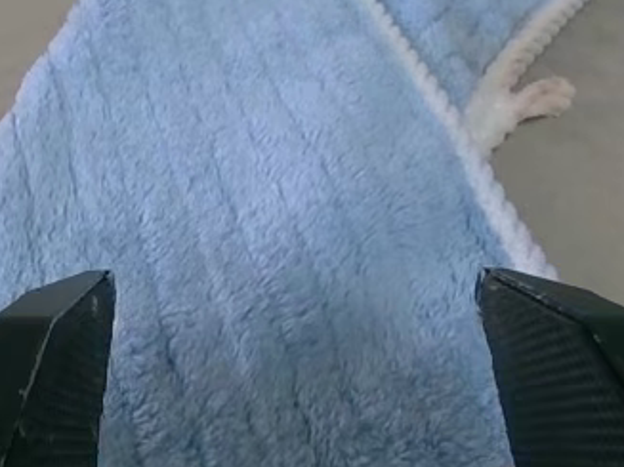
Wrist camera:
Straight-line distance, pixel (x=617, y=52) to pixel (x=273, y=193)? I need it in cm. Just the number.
13.8
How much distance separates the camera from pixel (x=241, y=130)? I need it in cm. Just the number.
18.6
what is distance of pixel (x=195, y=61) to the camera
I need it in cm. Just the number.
20.4
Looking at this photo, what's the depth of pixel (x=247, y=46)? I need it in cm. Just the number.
21.1
